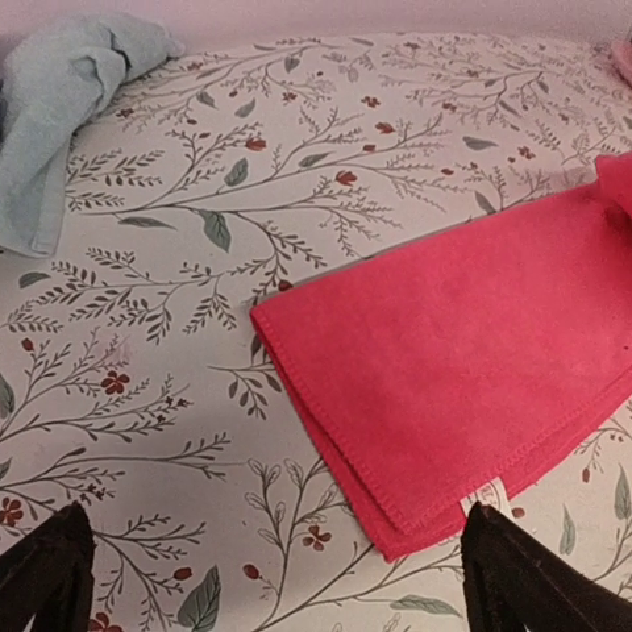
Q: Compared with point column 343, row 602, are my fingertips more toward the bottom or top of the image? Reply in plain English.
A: The fingertips are closer to the top edge than point column 343, row 602.
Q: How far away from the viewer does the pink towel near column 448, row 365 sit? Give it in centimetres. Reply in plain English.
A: Looking through the camera, the pink towel is about 22.5 centimeters away.
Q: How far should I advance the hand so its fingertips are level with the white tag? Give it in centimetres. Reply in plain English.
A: The approach depth from the fingertips to the white tag is about 7.2 centimeters.
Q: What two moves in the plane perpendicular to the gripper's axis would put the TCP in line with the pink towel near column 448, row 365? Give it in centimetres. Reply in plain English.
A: The in-plane displacement from the gripper axis to the pink towel near column 448, row 365 amounts to 9.0 centimeters to the right and 3.6 centimeters down.
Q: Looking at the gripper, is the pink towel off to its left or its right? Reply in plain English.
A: From the hand's current position, the pink towel is to the right.
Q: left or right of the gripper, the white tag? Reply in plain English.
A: Relative to my fingers, the white tag is on my right.
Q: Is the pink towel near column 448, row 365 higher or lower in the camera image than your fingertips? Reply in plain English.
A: The pink towel near column 448, row 365 is higher in the camera image.
